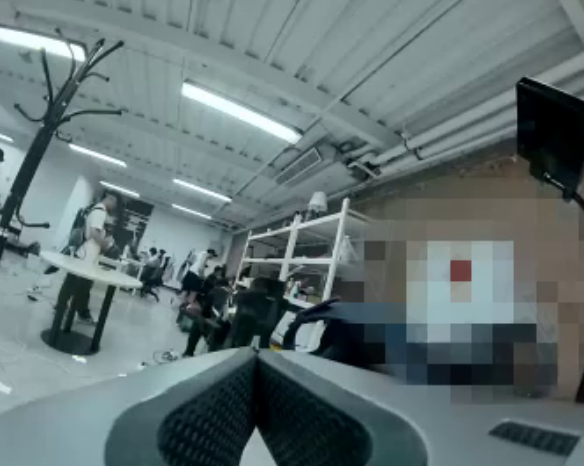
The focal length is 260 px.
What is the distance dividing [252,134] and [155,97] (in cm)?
132.8

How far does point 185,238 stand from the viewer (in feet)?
16.888

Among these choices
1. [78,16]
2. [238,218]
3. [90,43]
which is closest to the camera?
[78,16]

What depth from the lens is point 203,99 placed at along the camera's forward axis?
211.9 centimetres

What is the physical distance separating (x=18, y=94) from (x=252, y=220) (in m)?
4.931

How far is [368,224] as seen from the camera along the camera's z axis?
2.476 metres

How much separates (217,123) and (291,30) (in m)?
1.802

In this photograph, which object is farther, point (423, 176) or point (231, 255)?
point (231, 255)

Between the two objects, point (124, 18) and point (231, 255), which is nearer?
point (124, 18)

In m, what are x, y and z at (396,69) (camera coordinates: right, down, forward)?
(0.865, -1.280, 1.870)

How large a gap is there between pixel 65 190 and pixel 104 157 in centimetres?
110.6

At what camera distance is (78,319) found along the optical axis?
246.1cm

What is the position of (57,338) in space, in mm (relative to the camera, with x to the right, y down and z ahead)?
(-1947, 939, 1656)

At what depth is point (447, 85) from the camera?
6.124 ft

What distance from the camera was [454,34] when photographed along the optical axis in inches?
55.94

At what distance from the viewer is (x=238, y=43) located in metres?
1.873

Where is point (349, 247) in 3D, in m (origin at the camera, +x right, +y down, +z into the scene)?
(0.504, 0.125, 2.345)

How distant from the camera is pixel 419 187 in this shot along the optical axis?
250.2cm

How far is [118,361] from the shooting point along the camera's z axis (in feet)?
6.546

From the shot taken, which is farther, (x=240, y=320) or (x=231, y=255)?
(x=231, y=255)

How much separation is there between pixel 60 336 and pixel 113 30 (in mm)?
2791

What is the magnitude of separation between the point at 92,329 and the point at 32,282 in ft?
5.826

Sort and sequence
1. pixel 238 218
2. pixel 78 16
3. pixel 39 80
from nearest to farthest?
pixel 78 16
pixel 39 80
pixel 238 218
